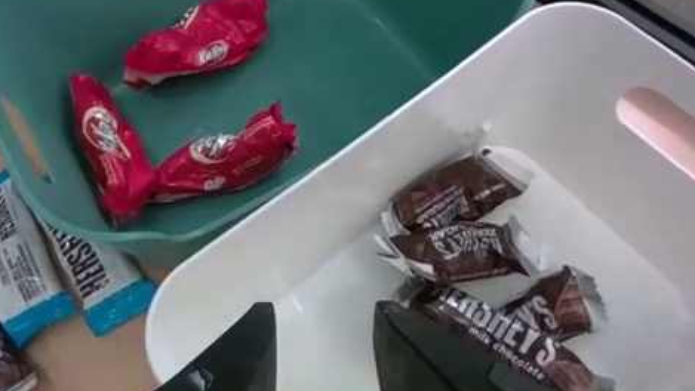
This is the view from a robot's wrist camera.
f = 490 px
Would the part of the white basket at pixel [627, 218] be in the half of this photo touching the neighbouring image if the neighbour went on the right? yes
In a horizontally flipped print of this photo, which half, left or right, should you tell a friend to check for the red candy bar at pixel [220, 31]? right
